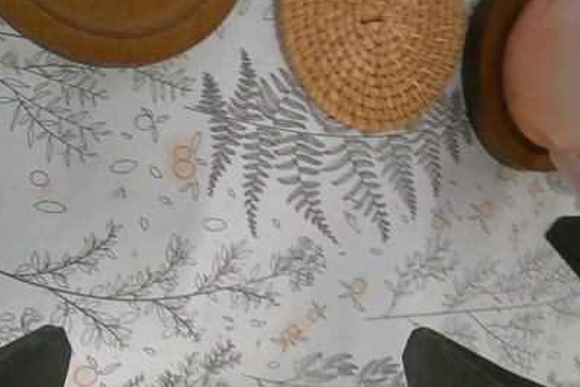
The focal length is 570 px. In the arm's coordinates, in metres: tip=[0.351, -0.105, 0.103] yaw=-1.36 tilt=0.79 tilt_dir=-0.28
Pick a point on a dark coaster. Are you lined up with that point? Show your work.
Dark coaster: pixel (487, 71)
Going straight down, the gripper lands at: (140, 273)
Gap right in the picture ≈ 0.168 m
Gap up in the picture ≈ 0.088 m
Picture right, in the arm's axes = (cos(yaw), sin(yaw)) = (cos(-1.36), sin(-1.36)) = (0.209, -0.978)
Picture up, in the arm's axes = (-sin(yaw), cos(yaw)) = (0.978, 0.209)
Move = gap right × picture right + gap up × picture up = 0.168 × (0.209, -0.978) + 0.088 × (0.978, 0.209) = (0.121, -0.146) m
Target = tip + move = (0.351, -0.105) + (0.121, -0.146) = (0.472, -0.251) m
Distance to move = √(0.121² + (-0.146)²) = 0.190 m
Lined up (within 0.02 m)? 0.190 ≥ 0.02, so no
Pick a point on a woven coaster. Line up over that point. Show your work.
Woven coaster: pixel (370, 16)
Going straight down, the gripper lands at: (140, 273)
Gap right in the picture ≈ 0.103 m
Gap up in the picture ≈ 0.107 m
Picture right, in the arm's axes = (cos(yaw), sin(yaw)) = (cos(-1.36), sin(-1.36)) = (0.209, -0.978)
Picture up, in the arm's axes = (-sin(yaw), cos(yaw)) = (0.978, 0.209)
Move = gap right × picture right + gap up × picture up = 0.103 × (0.209, -0.978) + 0.107 × (0.978, 0.209) = (0.126, -0.078) m
Target = tip + move = (0.351, -0.105) + (0.126, -0.078) = (0.477, -0.183) m
Distance to move = √(0.126² + (-0.078)²) = 0.148 m
Lined up already (within 0.02 m)? 0.148 ≥ 0.02, so no
